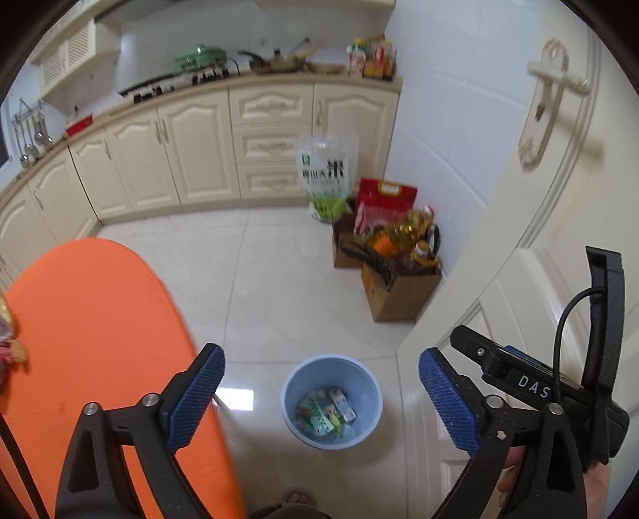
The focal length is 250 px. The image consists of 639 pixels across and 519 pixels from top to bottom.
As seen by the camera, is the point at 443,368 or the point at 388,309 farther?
the point at 388,309

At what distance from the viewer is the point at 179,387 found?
7.6cm

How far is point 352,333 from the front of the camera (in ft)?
3.243

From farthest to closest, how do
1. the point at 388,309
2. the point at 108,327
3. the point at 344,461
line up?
the point at 388,309, the point at 344,461, the point at 108,327

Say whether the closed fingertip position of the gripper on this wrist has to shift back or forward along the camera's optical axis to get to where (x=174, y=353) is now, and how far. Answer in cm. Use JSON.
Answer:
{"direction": "forward", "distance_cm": 2.9}

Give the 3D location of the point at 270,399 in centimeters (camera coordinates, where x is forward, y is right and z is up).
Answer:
(80.4, -17.6, -41.3)

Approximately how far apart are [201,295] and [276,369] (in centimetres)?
48.2

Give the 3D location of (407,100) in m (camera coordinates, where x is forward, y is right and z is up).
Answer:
(0.917, 0.397, 0.835)

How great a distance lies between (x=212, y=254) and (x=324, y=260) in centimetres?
56.8

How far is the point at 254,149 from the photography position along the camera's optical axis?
3.634 feet

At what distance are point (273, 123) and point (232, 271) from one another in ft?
2.397

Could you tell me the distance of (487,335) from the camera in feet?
1.376

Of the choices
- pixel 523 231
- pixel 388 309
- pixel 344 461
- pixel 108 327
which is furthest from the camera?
pixel 388 309

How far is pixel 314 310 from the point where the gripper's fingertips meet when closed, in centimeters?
92.3

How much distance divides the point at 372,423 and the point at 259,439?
0.398 metres

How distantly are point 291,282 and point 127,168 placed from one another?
1195mm

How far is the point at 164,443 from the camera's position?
0.170ft

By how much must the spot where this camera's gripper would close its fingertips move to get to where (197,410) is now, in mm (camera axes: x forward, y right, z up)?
(-52, -47, -14)

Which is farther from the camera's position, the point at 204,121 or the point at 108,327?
the point at 204,121

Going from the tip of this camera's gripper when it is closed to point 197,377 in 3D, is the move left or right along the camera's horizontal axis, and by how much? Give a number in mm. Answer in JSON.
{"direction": "left", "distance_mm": 48}

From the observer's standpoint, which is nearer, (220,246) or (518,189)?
(518,189)

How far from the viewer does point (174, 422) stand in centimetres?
6.3

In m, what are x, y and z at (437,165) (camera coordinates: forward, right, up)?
(0.776, 0.416, 0.413)

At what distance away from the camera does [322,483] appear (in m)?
0.622

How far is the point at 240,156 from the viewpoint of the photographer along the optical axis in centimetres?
113.2

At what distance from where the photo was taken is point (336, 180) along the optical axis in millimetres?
1168

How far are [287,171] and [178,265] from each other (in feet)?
2.423
